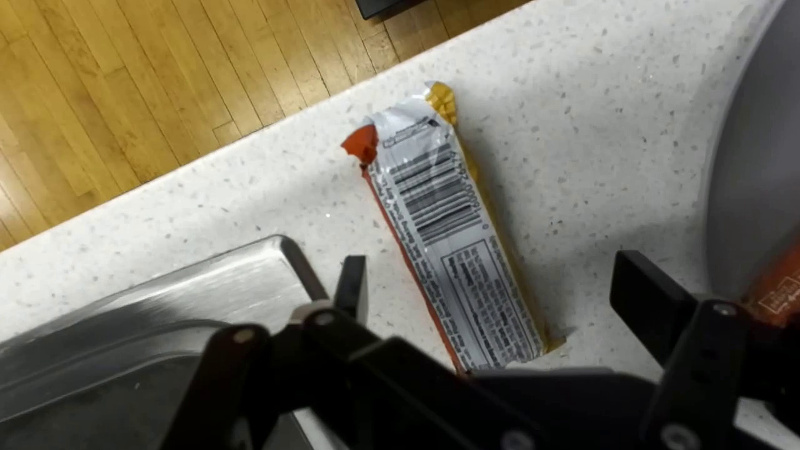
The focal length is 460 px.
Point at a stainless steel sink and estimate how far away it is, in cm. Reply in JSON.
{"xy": [219, 274], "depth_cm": 21.0}
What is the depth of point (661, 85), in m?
0.17
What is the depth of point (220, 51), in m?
1.03
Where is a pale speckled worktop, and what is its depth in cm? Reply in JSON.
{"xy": [581, 155], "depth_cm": 18.0}
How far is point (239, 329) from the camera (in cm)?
10.8
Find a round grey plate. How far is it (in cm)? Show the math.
Position in the image: (762, 162)
Opposite edges: (748, 287), (763, 34)
Size in the image = √((763 − 748)² + (287 − 34)²) = 253 px
Actual size ≈ 9.5 cm
Depth = focal length × actual size / size in the image = 460 × 9.5 / 253 = 17.3 cm
